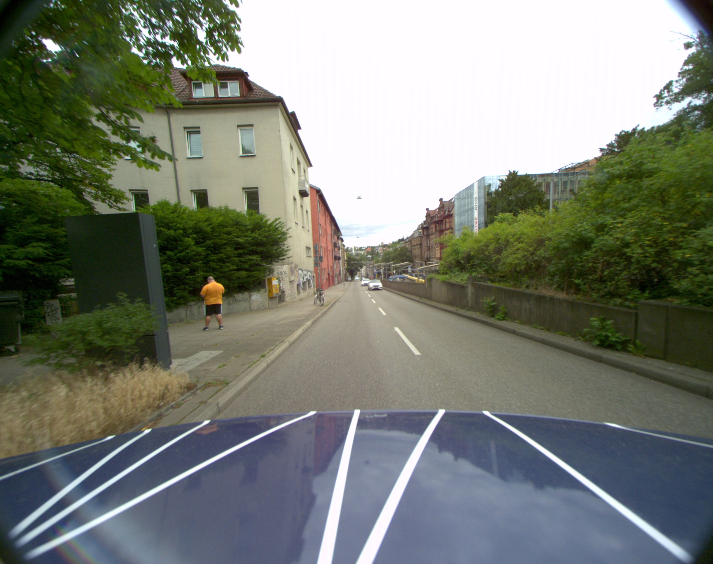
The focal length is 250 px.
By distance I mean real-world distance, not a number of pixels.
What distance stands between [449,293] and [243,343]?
961 centimetres

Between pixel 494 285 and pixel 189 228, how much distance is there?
11.3 m

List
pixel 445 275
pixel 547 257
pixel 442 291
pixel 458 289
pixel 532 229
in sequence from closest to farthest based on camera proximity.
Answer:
pixel 547 257 < pixel 532 229 < pixel 458 289 < pixel 442 291 < pixel 445 275

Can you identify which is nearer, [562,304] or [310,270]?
[562,304]

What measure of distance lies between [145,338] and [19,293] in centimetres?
693

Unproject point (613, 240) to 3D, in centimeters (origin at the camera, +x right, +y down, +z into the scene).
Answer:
(470, -81, 460)

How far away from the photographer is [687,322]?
3.47 m

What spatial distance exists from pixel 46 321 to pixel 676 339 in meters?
13.2

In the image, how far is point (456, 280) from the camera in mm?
12267

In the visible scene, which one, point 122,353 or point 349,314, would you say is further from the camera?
point 349,314

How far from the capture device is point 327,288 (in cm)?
3522

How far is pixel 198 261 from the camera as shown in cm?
896

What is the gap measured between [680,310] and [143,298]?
8.32 meters

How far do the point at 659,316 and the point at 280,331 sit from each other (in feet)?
26.9

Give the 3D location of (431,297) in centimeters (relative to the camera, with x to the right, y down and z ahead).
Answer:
(453, 78, 1544)

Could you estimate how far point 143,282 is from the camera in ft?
12.8

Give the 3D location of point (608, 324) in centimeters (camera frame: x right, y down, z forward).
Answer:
(455, 72, 454)

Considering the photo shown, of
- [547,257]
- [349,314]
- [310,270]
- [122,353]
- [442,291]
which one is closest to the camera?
[122,353]

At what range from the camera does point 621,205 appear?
5.90m

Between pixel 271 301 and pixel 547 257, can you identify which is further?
pixel 271 301

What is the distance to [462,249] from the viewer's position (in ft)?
41.7

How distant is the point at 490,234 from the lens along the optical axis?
1054 cm

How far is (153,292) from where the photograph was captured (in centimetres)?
404
